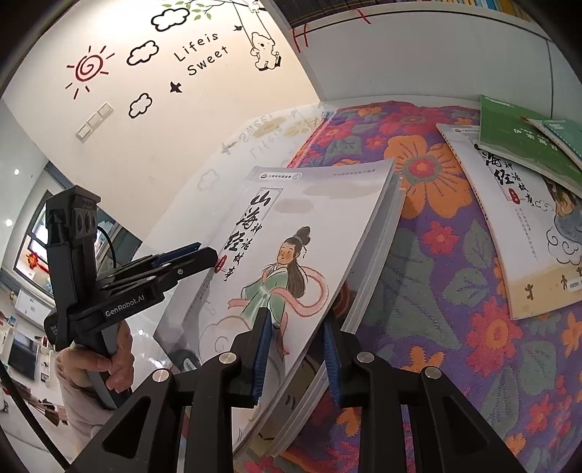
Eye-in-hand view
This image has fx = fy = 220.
Q: How far away does point <317, 162> sit from the point where this was shot?
a. 10in
b. 32in
c. 18in
A: a
Q: Point <466, 230> vs point <348, 361>: how much deeper into the scene is the first?
a. 8in
b. 2in
c. 14in
d. 4in
A: b
Q: How far is point <327, 324> from me, looking through this camera?
a. 4in
b. 2in
A: a
Q: Which one's nearer, point <395, 347> or point <465, 150>?
a. point <465, 150>
b. point <395, 347>
A: b
Q: is point <335, 71> closer than 5in to the camera
a. Yes
b. No
A: b
